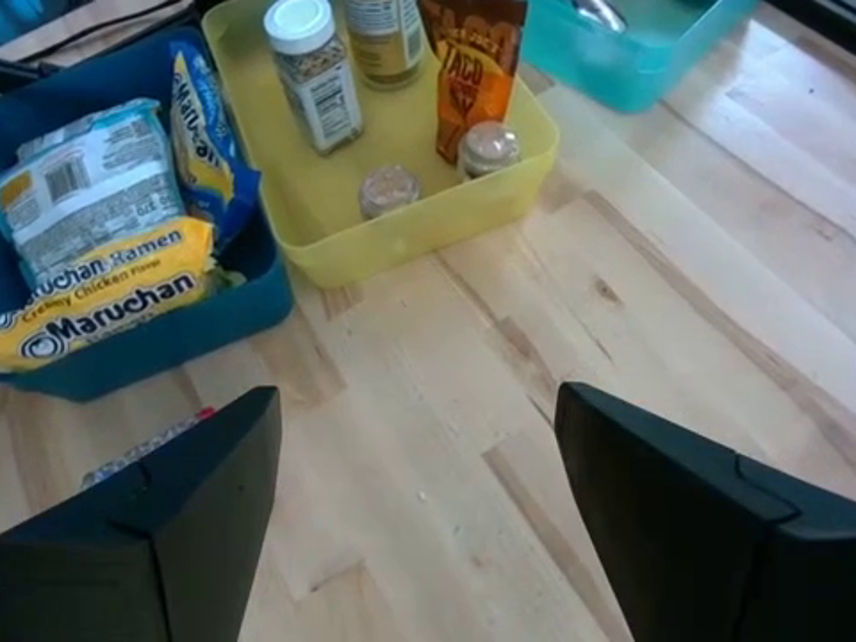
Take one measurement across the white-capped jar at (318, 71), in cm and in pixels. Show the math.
True size ≈ 4.7 cm
Edge pixels: (282, 82), (347, 63)
Size in pixels = √((347 - 282)² + (82 - 63)²) = 68 px
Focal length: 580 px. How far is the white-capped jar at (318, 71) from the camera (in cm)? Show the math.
Distance from the camera = focal length · true size / size in pixels = 580 · 4.7 / 68 = 40.1 cm
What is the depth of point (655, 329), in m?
0.357
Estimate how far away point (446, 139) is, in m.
0.418
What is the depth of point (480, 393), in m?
0.354
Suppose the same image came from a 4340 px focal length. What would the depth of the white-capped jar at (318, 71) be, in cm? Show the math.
Distance from the camera = focal length · true size / size in pixels = 4340 · 4.7 / 68 = 300.0 cm
